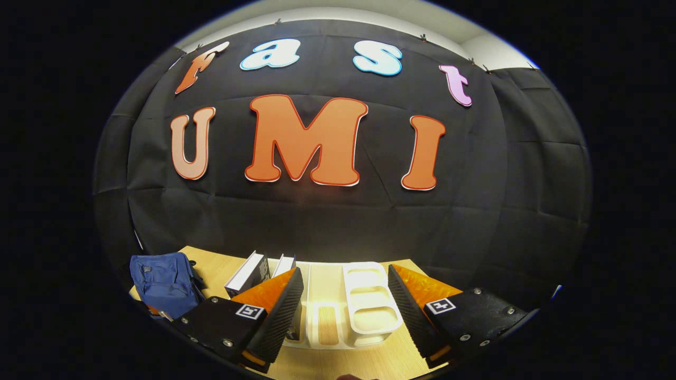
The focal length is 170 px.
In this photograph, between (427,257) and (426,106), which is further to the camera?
(427,257)

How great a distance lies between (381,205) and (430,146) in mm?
309

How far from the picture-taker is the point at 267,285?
104mm

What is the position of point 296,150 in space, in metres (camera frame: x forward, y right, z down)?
(0.484, -0.132, -0.148)

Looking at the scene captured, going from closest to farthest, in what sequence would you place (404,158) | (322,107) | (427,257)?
(322,107)
(404,158)
(427,257)

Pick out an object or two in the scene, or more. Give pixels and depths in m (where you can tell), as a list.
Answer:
- schoolbag (163, 282)
- bookshelf (369, 305): 0.268 m

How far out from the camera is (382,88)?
48.1cm

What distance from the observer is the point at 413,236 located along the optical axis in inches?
25.68

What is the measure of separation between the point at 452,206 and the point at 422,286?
70.3 centimetres

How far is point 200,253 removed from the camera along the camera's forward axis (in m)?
0.551

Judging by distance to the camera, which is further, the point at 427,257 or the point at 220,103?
the point at 427,257

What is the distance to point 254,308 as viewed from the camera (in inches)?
2.57

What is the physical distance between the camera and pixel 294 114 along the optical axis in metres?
0.455

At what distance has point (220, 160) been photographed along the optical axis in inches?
18.34

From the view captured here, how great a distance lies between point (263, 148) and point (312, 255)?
47.7 cm

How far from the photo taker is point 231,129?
1.459ft

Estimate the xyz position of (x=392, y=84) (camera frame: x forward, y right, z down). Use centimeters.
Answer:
(48.2, 19.0, -45.7)

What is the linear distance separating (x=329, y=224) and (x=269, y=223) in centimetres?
21.6
